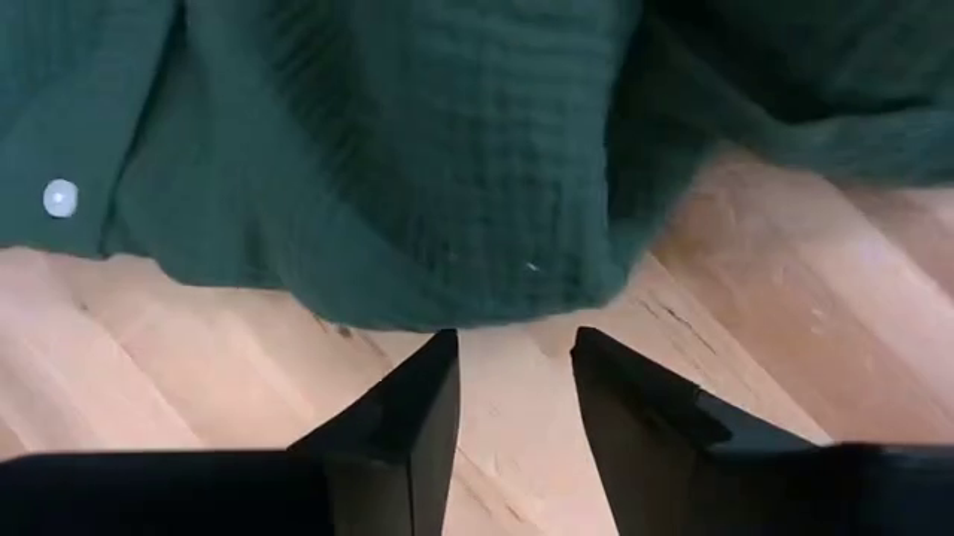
Query: Looking at the gripper, is the small white button seen at (61, 194) off to its left or its right? Reply in plain English.
Result: Left, I think.
Query: If the hand keeps moving straight where it points, how far until the fingertips are level with the small white button seen at (61, 194)? Measure in centimetres. Reply in plain English.
Result: I'd say 7.5 cm.
Query: Q: Based on the wrist camera image, which vertical direction must the end effector shift to point directly at the small white button seen at (61, 194)? Reply in plain English.
Result: Should be up.
